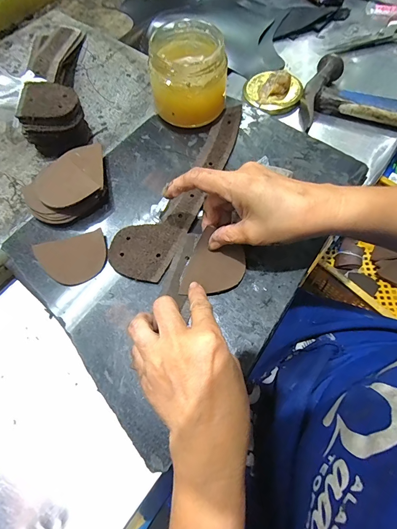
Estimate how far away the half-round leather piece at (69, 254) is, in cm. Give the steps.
Edges: (35, 258), (105, 240)
True size ≈ 7.1 cm
Size in the image = √((105 - 35)² + (258 - 240)²) = 72 px
Focal length ≈ 310 px
Distance = focal length × true size / size in the image = 310 × 7.1 / 72 = 30.6 cm
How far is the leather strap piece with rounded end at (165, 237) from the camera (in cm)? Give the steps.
Edges: (231, 107), (133, 280)
True size ≈ 21.4 cm
Size in the image = √((231 - 133)² + (280 - 107)²) = 199 px
Distance = focal length × true size / size in the image = 310 × 21.4 / 199 = 33.3 cm
